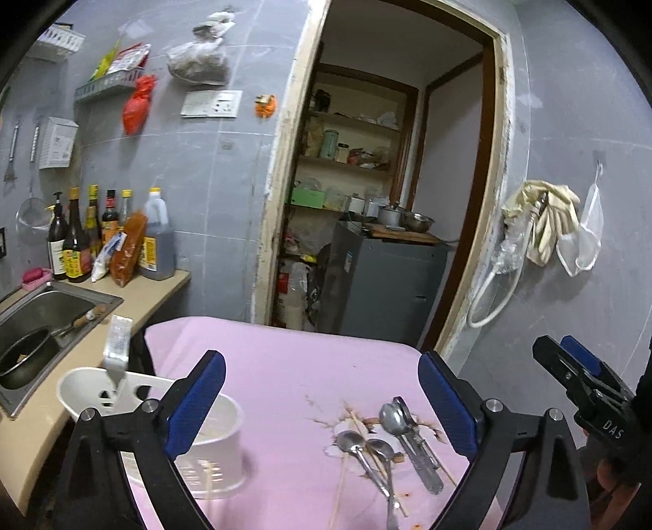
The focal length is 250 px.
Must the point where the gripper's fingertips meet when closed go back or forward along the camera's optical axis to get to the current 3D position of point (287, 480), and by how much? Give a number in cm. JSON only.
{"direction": "forward", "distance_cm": 9.6}

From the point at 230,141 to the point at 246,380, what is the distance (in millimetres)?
587

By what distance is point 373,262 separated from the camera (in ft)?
3.645

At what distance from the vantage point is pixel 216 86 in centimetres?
48.7

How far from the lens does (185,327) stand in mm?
396

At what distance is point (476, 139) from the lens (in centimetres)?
92.7

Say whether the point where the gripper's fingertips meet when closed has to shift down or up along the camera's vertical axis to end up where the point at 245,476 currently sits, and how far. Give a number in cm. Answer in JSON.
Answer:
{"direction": "down", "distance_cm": 18.1}

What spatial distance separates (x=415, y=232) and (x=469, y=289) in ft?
1.699

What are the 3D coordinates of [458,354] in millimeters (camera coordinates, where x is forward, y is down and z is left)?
(889, 288, -554)

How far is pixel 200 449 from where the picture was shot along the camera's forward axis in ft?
0.465

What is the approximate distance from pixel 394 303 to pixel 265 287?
71.4cm

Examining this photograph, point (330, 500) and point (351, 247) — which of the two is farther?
point (351, 247)

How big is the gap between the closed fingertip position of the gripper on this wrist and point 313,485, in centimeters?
22.1

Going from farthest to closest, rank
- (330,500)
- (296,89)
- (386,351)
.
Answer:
(296,89), (386,351), (330,500)

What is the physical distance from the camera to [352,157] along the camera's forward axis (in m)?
1.794

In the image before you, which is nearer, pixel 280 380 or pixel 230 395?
pixel 230 395

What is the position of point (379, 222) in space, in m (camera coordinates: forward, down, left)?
(1.384, -0.354, -0.330)

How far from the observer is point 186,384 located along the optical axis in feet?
0.255

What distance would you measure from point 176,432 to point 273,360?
0.363 m

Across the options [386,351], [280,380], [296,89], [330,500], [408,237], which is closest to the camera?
[330,500]

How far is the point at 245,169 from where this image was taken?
60.4 cm

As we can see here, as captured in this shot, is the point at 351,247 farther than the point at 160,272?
Yes

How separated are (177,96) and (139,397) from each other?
762 millimetres

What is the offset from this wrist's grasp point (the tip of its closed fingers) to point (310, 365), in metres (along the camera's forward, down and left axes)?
(0.296, 0.107, 0.020)

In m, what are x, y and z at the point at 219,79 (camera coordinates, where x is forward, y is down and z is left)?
(0.467, -0.554, 0.277)

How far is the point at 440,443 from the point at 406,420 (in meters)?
0.070

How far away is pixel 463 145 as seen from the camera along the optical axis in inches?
41.12
